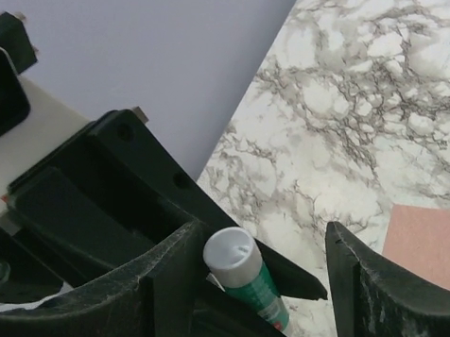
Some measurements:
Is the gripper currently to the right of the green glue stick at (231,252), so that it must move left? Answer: yes
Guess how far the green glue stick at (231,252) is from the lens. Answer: Roughly 134 millimetres from the viewpoint.
